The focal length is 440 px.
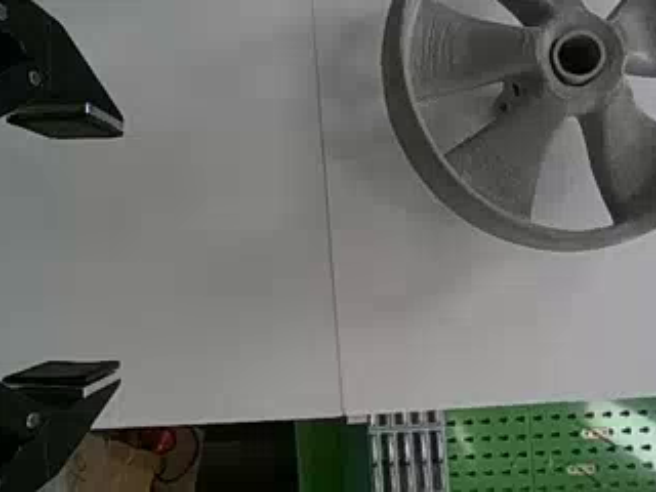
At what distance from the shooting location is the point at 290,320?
0.446m

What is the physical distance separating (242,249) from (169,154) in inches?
5.02

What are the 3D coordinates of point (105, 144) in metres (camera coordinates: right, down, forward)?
(-0.237, -0.108, 0.464)

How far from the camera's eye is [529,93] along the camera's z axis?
0.342 metres

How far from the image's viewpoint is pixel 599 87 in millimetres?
335

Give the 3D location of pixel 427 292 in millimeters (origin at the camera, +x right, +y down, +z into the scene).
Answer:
(99, 46, 445)

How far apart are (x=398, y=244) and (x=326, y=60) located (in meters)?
0.207

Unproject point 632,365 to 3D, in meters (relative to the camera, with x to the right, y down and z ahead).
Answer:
(0.298, 0.118, 0.436)

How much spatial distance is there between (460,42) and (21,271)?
1.575ft

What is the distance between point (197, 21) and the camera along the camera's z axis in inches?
18.52

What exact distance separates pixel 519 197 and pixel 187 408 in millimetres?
368

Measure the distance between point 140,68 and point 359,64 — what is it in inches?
9.23

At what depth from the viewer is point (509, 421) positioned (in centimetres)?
129.2

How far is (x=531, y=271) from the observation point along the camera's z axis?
444 millimetres

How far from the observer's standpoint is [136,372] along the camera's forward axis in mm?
447

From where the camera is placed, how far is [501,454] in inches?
50.75

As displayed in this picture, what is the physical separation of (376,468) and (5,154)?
1.051m

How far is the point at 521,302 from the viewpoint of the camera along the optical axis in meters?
0.442
